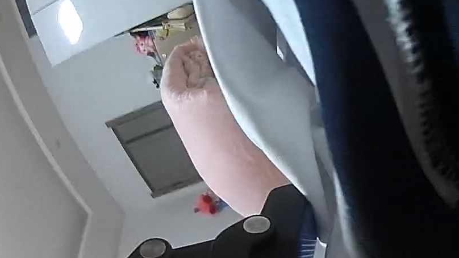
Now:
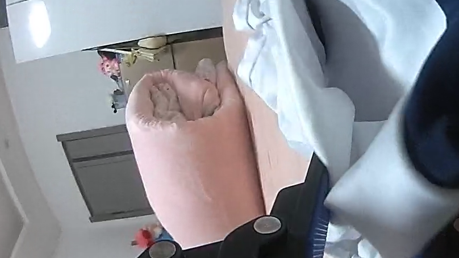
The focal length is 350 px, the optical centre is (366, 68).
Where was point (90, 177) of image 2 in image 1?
[145, 155]
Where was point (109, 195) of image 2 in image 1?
[167, 168]
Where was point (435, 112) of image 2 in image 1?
moved
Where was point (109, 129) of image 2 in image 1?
[156, 105]
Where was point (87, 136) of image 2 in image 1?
[136, 116]
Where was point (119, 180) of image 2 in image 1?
[174, 153]
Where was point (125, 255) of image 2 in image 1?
[190, 226]
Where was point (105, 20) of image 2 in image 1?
[132, 0]
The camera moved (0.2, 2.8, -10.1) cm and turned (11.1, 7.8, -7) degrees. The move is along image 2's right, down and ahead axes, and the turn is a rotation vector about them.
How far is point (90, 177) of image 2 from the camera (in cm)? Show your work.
In image 1: (145, 155)
Lens distortion: too large to triangulate
Estimated depth: about 229.9 cm
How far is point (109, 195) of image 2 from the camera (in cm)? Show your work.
In image 1: (167, 168)
Lens distortion: too large to triangulate
Estimated depth: about 242.9 cm
